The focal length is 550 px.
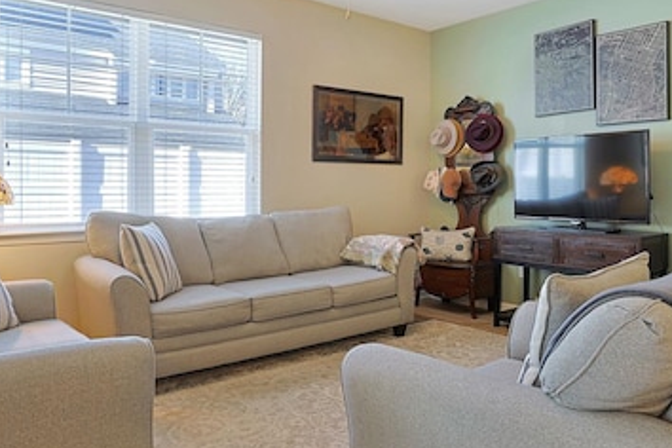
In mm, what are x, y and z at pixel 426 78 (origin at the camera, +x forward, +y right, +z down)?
(5650, 960, -1533)

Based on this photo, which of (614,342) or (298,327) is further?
(298,327)

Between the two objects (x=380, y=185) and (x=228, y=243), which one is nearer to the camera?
(x=228, y=243)

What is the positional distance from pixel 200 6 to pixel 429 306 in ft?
10.6

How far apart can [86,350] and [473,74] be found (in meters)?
4.44

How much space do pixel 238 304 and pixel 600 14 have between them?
3.50 meters

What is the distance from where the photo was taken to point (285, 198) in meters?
4.81

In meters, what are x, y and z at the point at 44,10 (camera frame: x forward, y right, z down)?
(3.76, -1.89, -1.41)

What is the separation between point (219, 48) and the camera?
4451 mm

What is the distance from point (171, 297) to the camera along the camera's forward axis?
3.46 meters

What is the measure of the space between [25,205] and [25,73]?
2.80ft

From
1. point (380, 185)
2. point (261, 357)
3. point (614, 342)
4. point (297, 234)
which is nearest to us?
point (614, 342)

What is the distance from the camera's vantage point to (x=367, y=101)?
206 inches

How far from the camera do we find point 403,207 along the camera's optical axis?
560 centimetres

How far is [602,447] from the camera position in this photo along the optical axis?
1.06 metres

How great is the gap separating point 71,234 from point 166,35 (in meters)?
1.58

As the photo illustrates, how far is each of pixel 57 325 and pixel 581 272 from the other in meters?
3.25

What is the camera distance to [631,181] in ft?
12.2

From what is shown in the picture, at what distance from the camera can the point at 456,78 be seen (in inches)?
213

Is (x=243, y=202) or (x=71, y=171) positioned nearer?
(x=71, y=171)

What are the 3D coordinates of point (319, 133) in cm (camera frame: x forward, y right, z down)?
(494, -13, -82)

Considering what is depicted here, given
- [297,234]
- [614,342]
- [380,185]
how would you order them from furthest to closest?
[380,185] → [297,234] → [614,342]

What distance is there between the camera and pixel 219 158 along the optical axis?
4.52m
